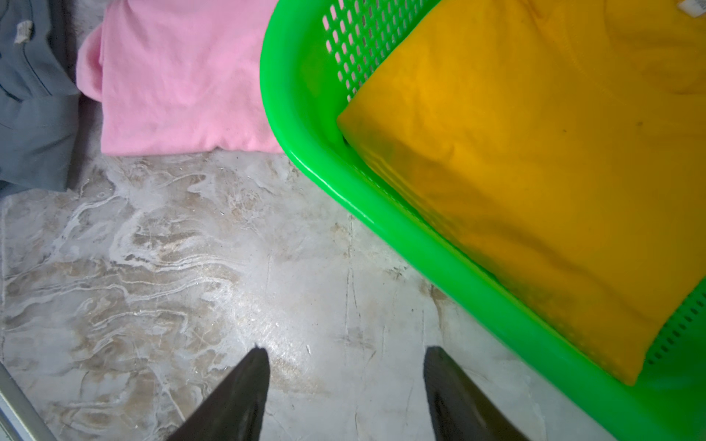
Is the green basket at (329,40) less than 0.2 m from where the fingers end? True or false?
true

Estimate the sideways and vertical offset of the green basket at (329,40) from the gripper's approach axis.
left: 13 mm and up: 111 mm

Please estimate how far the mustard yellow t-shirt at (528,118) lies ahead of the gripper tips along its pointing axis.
129 mm

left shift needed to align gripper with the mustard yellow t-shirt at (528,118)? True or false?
false

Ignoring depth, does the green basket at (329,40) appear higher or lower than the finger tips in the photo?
higher

